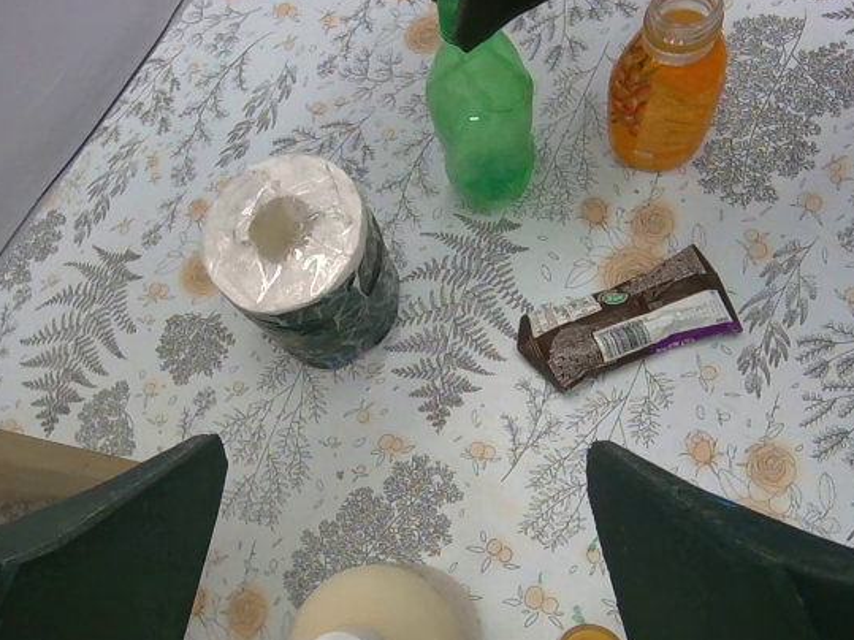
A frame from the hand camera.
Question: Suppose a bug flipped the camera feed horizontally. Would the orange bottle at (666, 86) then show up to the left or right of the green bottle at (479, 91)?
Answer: Left

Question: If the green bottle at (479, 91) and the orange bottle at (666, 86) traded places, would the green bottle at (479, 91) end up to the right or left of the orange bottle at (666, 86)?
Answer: Right

